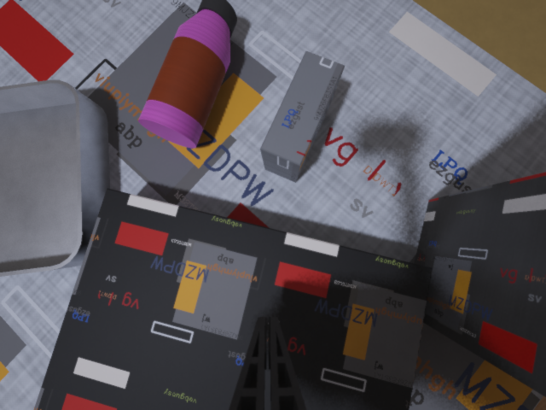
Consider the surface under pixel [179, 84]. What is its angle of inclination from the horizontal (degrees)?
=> roughly 16°
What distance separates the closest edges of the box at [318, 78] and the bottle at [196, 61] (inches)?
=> roughly 2.2 inches
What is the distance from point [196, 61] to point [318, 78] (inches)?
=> roughly 3.5 inches
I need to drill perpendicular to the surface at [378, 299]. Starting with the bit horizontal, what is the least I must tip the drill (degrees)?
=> roughly 90°
